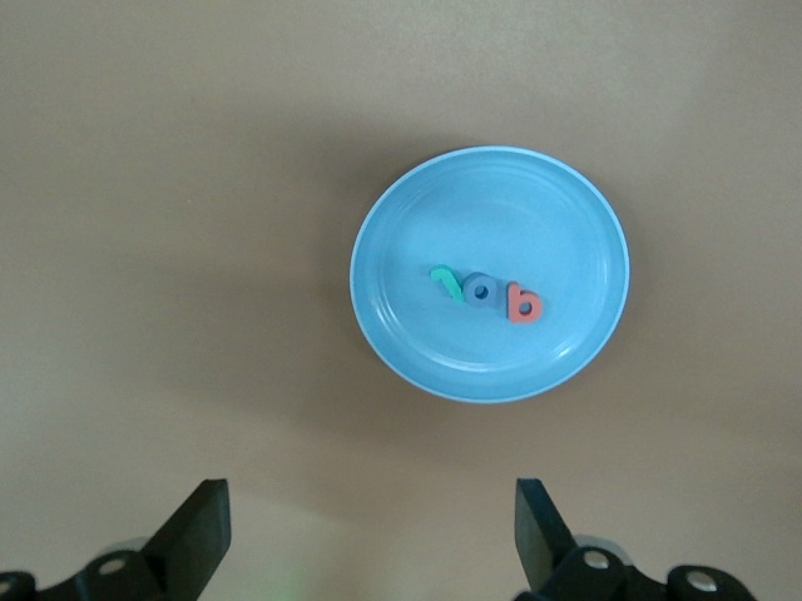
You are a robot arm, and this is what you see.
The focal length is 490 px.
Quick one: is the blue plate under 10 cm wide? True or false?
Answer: False
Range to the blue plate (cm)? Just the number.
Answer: 34.6
